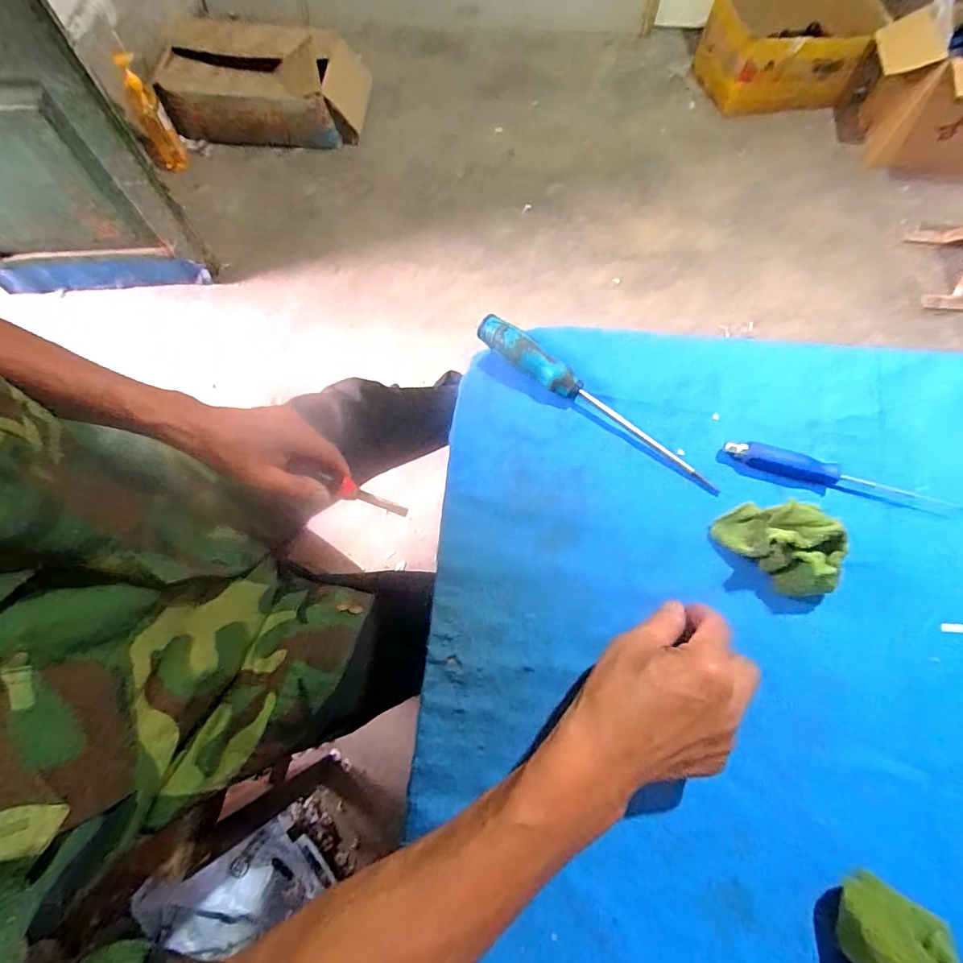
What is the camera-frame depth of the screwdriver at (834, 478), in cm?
40.6
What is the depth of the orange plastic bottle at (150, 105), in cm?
134.2
